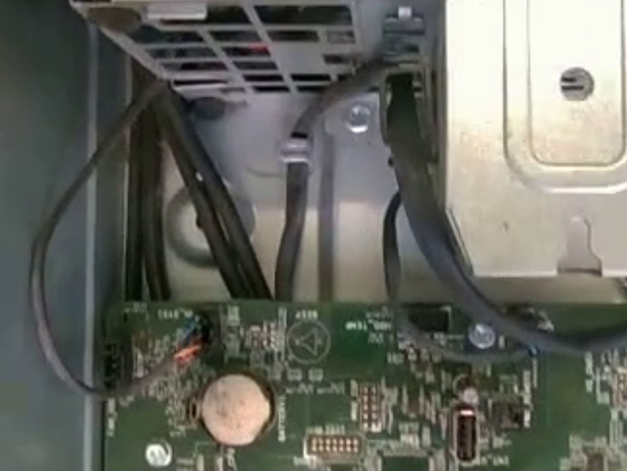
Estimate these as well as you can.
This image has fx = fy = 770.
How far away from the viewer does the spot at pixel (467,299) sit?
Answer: The spot at pixel (467,299) sits about 16.3 centimeters away.
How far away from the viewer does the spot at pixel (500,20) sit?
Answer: The spot at pixel (500,20) sits about 14.1 centimeters away.
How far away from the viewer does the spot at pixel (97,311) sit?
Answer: The spot at pixel (97,311) sits about 22.5 centimeters away.
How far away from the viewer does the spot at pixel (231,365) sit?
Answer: The spot at pixel (231,365) sits about 22.6 centimeters away.
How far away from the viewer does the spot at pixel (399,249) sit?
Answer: The spot at pixel (399,249) sits about 23.5 centimeters away.
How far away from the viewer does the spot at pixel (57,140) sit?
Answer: The spot at pixel (57,140) sits about 20.3 centimeters away.
